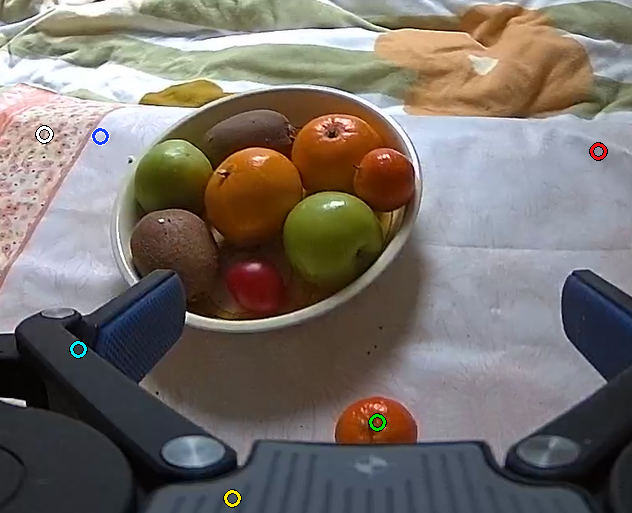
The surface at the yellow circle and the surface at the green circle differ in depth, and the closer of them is the surface at the yellow circle.
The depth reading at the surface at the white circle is 49.5 centimetres.
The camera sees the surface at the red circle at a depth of 37.7 centimetres.
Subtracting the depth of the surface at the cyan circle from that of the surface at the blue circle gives 39.5 centimetres.
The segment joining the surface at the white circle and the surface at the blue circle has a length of 6.4 centimetres.
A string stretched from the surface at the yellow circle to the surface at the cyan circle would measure 4.0 centimetres.
